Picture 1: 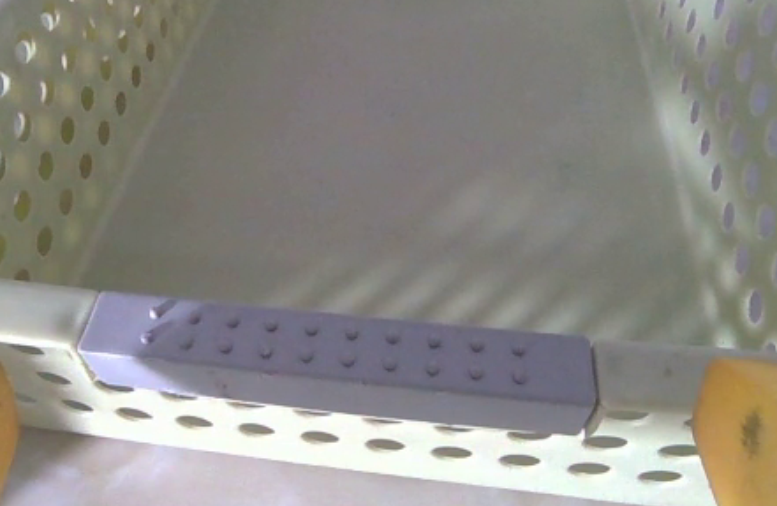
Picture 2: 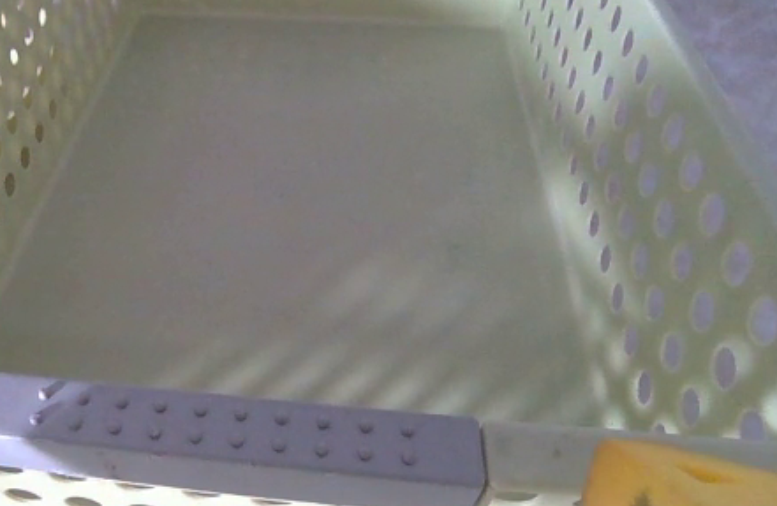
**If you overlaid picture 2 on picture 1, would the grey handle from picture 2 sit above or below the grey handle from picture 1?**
below

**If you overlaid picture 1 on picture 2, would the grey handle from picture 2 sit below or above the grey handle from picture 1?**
below

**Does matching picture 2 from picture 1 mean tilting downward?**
no

